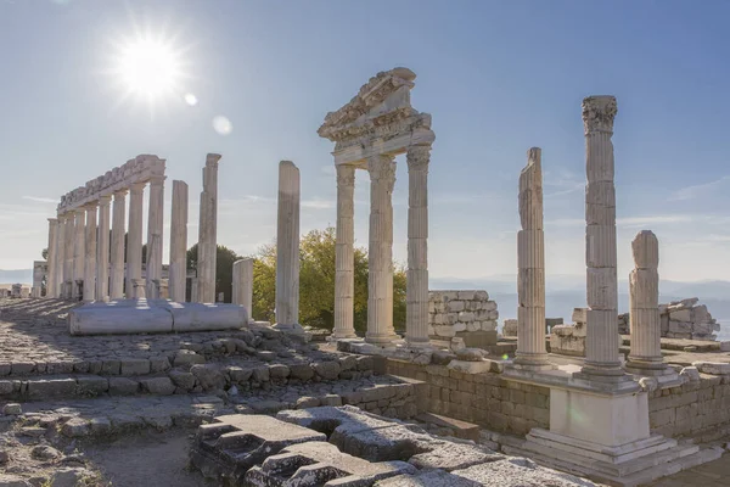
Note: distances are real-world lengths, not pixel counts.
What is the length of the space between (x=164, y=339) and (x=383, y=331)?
642cm

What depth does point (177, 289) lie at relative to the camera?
74.7ft

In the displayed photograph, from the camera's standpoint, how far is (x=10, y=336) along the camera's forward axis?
13.4m

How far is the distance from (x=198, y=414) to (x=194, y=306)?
7.22m

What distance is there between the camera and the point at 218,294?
41156 millimetres

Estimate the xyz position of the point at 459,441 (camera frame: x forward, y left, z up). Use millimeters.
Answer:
(7250, -1115, -2339)

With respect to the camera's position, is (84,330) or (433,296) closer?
(84,330)

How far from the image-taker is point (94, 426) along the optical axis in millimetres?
6953

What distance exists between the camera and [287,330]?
56.1 feet

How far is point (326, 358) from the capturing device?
41.2 ft

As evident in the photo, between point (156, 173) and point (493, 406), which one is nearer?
point (493, 406)

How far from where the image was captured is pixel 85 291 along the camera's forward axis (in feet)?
98.2

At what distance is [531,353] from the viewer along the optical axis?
1333 cm

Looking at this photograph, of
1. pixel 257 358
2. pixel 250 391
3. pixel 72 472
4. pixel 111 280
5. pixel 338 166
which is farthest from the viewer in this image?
pixel 111 280

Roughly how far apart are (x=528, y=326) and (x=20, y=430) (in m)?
10.1

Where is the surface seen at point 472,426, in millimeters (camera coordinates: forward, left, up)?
(10164, -1786, -3036)

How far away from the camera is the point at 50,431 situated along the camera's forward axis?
690 centimetres

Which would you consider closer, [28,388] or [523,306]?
[28,388]

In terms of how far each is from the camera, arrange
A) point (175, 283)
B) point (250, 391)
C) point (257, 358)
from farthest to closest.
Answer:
point (175, 283), point (257, 358), point (250, 391)

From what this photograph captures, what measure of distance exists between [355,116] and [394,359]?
24.3 feet

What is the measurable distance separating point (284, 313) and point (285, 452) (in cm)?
1263

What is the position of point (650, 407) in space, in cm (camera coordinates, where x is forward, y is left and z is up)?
(1247, -580, -333)

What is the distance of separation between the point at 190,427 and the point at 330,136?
13087 millimetres
